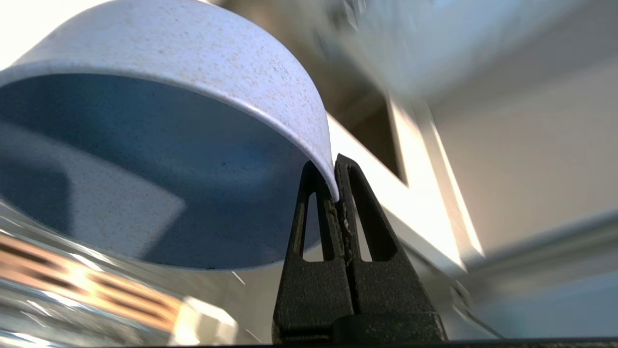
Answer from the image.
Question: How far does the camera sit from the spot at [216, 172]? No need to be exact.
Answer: approximately 19 cm

